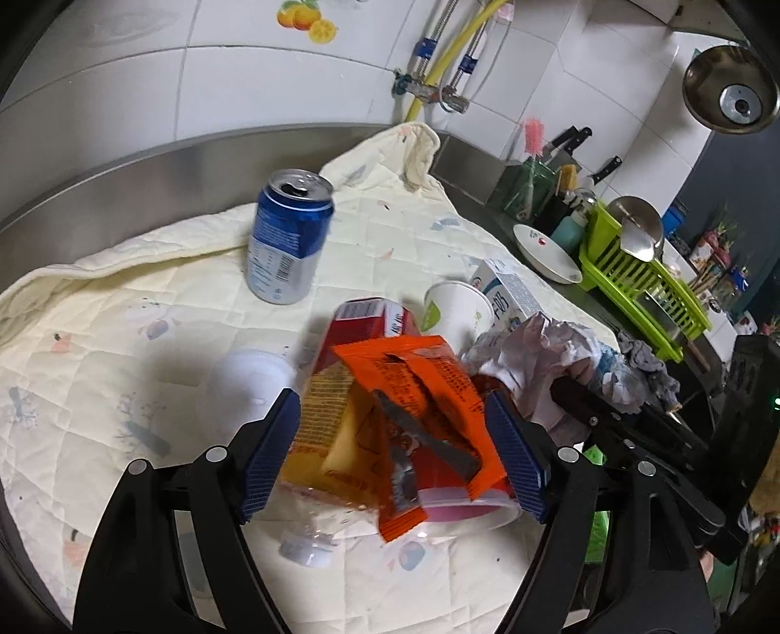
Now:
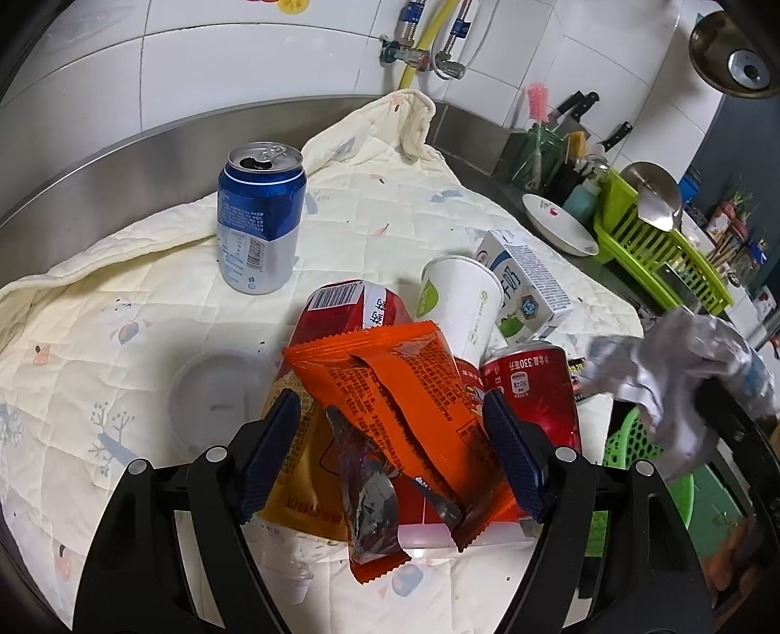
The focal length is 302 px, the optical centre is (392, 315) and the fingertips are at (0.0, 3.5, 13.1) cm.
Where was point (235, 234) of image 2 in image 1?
[267, 250]
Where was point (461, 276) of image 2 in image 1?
[460, 299]
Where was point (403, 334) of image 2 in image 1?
[422, 343]
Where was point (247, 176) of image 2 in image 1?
[287, 200]
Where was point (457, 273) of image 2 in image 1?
[457, 296]
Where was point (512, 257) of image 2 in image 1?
[502, 283]
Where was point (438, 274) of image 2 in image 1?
[441, 296]
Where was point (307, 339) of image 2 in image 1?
[340, 342]
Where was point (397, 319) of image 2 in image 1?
[410, 331]
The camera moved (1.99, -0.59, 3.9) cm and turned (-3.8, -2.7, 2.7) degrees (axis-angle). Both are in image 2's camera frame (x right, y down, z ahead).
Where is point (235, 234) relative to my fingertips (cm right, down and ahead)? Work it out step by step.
Match in image 1: (267, 250)
Lens distortion: too large to triangulate
Depth ~ 19.1 cm
Right of the camera ~ -11.4 cm
Down from the camera ~ -5.8 cm
From the fingertips = (right, down, depth) - fingertips = (-11.4, -5.8, 19.1) - (0.0, 3.5, 13.1) = (-11.4, -9.3, 6.0) cm
If I closed now, would that point be between the fingertips? no
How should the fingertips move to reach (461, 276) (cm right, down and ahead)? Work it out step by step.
Match in image 1: (460, 299)
Lens distortion: small
Without the rotation = (460, 299) rotated by (3.8, 2.7, -2.7) degrees = (474, 275)
Shift in x = 474 - 461 = 13 px
Pixels from centre = 474 - 392 = 82 px
Depth = (focal length * move right - pixels from centre * move ahead) / shift = (302 * 1.99 - 82 * 3.9) / 13 = (600.98 - 319.8) / 13 = 281.18 / 13 = 21.6 cm
Right of the camera ~ 5.1 cm
Down from the camera ~ -2.8 cm
From the fingertips = (right, down, depth) - fingertips = (5.1, -2.8, 21.6) - (0.0, 3.5, 13.1) = (5.1, -6.3, 8.5) cm
If I closed now, would that point be between the fingertips? no
